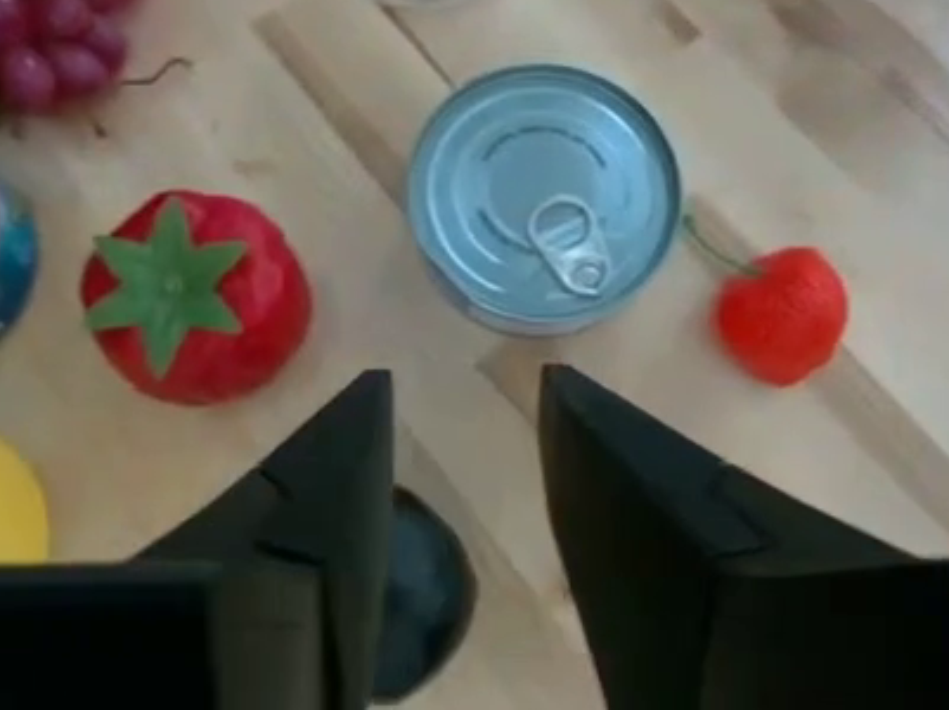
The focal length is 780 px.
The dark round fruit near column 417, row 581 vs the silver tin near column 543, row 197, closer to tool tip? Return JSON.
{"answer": "dark round fruit"}

